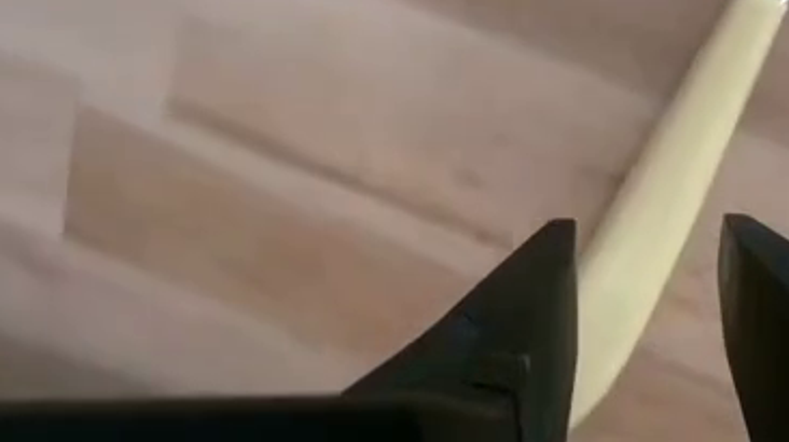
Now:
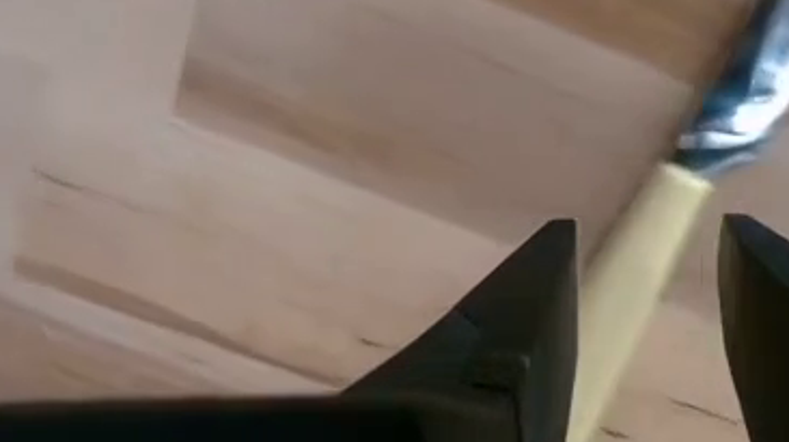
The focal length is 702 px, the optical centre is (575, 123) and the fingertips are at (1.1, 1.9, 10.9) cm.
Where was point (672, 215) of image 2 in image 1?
[749, 37]
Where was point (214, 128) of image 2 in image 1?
out of view
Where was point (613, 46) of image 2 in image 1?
out of view
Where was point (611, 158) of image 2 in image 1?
out of view
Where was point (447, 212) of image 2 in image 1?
[543, 44]
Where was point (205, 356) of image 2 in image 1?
[328, 194]
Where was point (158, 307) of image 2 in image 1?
[288, 147]
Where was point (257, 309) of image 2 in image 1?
[370, 147]
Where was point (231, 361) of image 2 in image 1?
[349, 198]
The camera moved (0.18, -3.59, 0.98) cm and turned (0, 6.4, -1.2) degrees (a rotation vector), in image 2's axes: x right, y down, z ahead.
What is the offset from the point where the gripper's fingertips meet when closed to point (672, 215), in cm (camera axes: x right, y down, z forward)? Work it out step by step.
In image 1: (749, 37)
Lens distortion: small
Corrected for the turn = (749, 37) rotated by (0, -6.4, 1.2) degrees = (669, 42)
Disparity in y = 42 - 215 = -173 px
Pixels from centre = 42 - 123 = -81 px
Depth = (focal length × move down - pixels from centre × move ahead) / disparity = (702 × (-3.59) - (-81) × 0.98) / (-173) = (-2520.18 - (-79.38)) / (-173) = -2440.8 / (-173) = 14.1 cm
Right of the camera = (x - centre x) × depth / focal length = (672 - 575) × 14.1 / 702 = 1.9 cm
Down from the camera = (y - centre y) × depth / focal length = (215 - 123) × 14.1 / 702 = 1.8 cm
From the fingertips = (right, down, depth) - fingertips = (1.9, 1.8, 14.1) - (1.1, 1.9, 10.9) = (0.8, -0.1, 3.2) cm
Between the fingers? no
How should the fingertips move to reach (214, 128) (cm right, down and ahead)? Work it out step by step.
In image 1: out of view, so can't triangulate
Depth by eye ≈ 13.9 cm
Right of the camera = (x - centre x) × depth / focal length = (214 - 575) × 13.9 / 702 = -7.1 cm
Down from the camera = (y - centre y) × depth / focal length = (128 - 123) × 13.9 / 702 = 0.1 cm
From the fingertips = (right, down, depth) - fingertips = (-7.1, 0.1, 13.9) - (1.1, 1.9, 10.9) = (-8.2, -1.8, 3.0) cm
Between the fingers? no
